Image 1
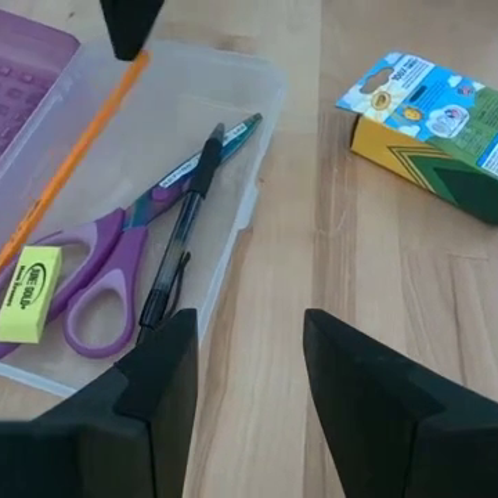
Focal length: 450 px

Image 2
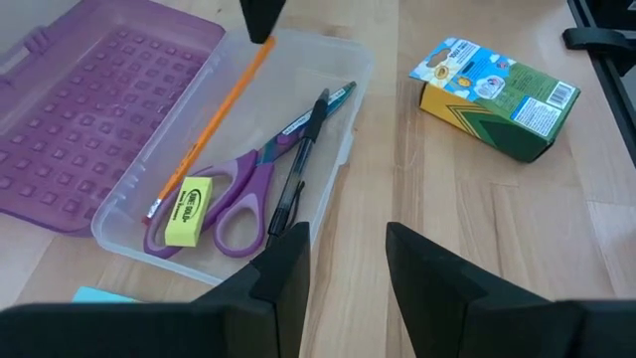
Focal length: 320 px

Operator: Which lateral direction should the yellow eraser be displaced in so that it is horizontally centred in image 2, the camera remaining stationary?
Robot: Right.
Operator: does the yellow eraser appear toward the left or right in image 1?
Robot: Left.
